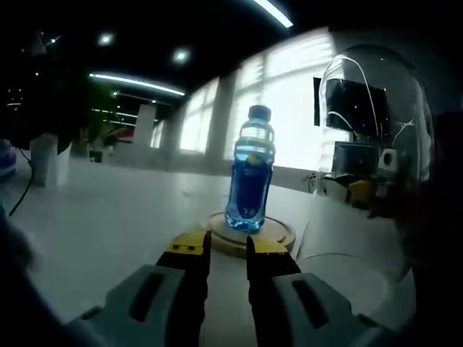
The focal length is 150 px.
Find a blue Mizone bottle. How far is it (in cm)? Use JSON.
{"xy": [255, 147], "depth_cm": 22.5}
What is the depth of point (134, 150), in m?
0.92
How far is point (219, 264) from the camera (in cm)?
16.1
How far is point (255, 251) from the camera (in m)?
0.09
